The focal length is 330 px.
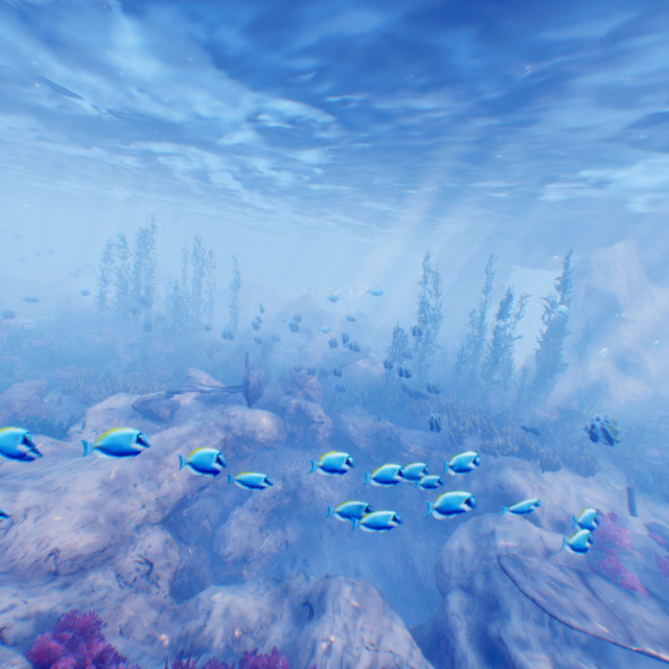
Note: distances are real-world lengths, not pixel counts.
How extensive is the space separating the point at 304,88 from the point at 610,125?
11.0 m

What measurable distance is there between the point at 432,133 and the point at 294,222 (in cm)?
2831

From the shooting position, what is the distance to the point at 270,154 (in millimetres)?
18594

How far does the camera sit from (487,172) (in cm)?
1777

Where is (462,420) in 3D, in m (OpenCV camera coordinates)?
(5.40, 3.64, 14.10)

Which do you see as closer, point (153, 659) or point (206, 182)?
point (153, 659)

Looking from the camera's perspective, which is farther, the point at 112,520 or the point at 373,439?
the point at 373,439

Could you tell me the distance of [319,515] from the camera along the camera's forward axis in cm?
1397

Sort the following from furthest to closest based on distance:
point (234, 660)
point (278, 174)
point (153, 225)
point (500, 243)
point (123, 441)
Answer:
point (500, 243) > point (153, 225) > point (278, 174) > point (234, 660) > point (123, 441)

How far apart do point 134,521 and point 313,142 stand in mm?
16597

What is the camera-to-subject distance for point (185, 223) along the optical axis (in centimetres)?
5306

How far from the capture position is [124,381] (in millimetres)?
15555

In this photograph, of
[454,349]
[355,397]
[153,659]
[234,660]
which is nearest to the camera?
[153,659]

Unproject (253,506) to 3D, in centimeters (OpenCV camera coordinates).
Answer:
(-293, 622, 1211)

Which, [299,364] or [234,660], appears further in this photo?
[299,364]

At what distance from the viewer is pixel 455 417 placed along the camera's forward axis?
14922 millimetres

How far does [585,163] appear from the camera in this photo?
15305mm

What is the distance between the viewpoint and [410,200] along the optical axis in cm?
2481

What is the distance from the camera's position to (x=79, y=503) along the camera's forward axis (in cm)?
751

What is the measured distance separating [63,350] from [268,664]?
21233 mm

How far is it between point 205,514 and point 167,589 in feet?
14.0

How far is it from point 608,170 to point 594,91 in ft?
24.7

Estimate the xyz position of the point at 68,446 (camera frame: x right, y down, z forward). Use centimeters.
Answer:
(-791, 334, 995)
